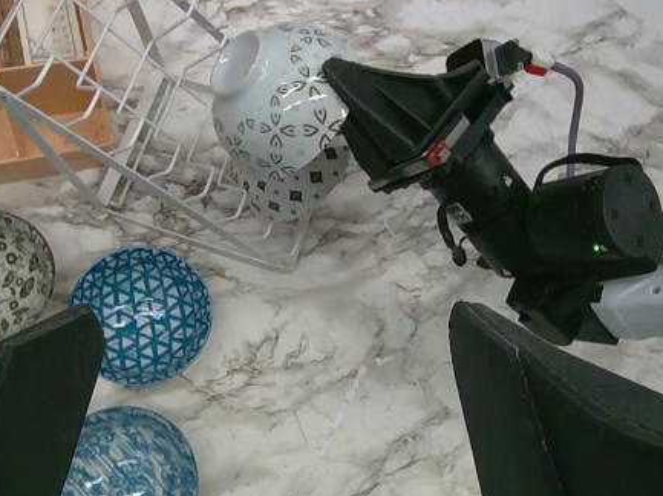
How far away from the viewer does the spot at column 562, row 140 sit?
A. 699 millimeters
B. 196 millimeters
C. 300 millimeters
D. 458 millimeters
A.
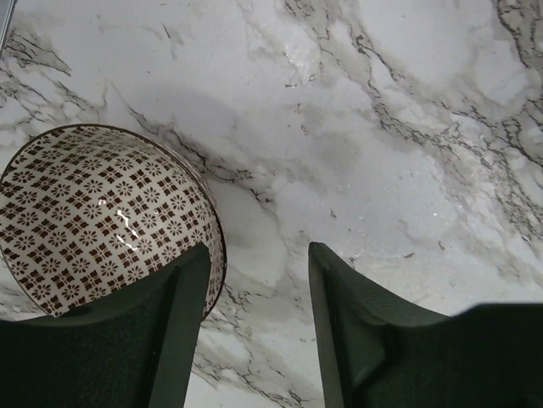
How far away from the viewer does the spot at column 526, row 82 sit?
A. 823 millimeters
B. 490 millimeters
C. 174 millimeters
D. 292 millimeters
C.
